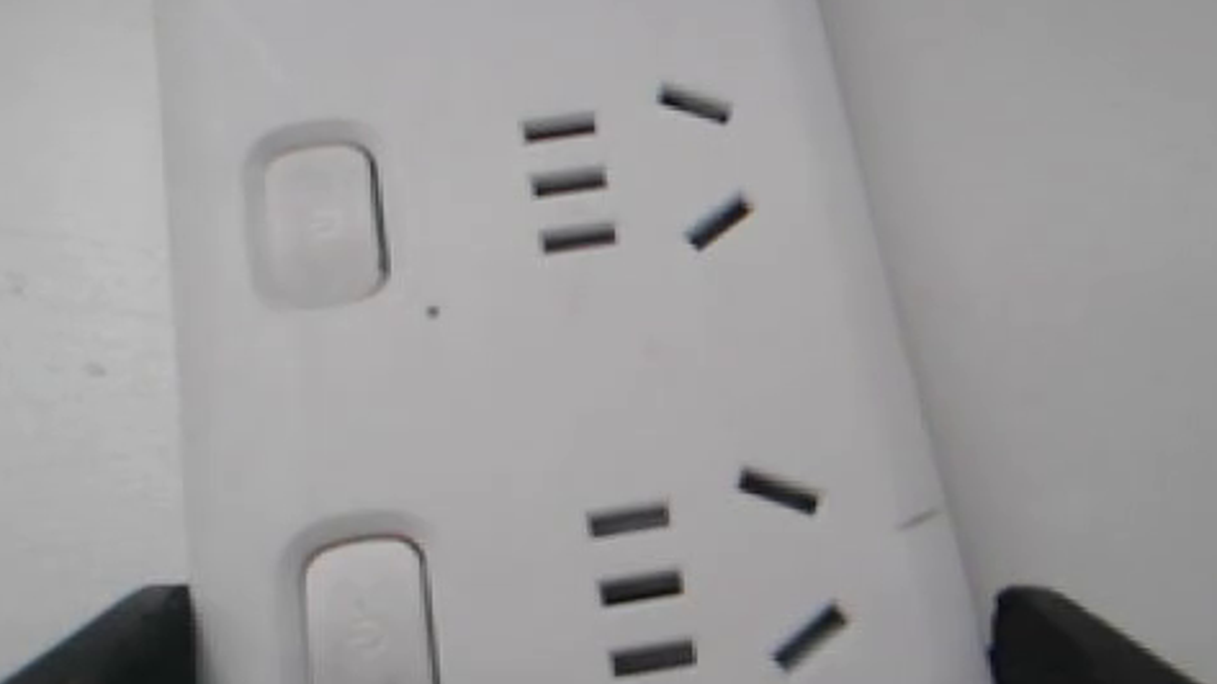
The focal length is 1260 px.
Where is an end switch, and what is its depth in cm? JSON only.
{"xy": [371, 639], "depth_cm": 10.9}
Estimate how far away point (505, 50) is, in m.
0.13
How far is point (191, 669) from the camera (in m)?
0.12
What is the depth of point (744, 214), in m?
0.12
